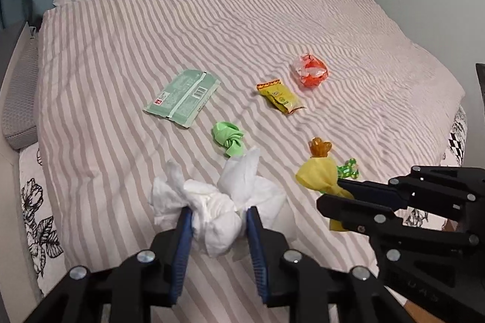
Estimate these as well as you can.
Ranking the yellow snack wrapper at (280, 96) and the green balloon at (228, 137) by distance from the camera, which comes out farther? Ranking the yellow snack wrapper at (280, 96) and the green balloon at (228, 137) by depth, the farther comes out as the yellow snack wrapper.
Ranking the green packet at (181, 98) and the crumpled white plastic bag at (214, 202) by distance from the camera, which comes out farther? Ranking the green packet at (181, 98) and the crumpled white plastic bag at (214, 202) by depth, the farther comes out as the green packet.
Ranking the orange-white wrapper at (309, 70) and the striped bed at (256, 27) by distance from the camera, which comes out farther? Ranking the orange-white wrapper at (309, 70) and the striped bed at (256, 27) by depth, the farther comes out as the striped bed.
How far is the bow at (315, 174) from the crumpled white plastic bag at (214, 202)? From the bow at (315, 174) to the crumpled white plastic bag at (214, 202) it is 0.072 meters.
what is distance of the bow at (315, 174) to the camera The bow at (315, 174) has a depth from the camera of 0.145 meters.
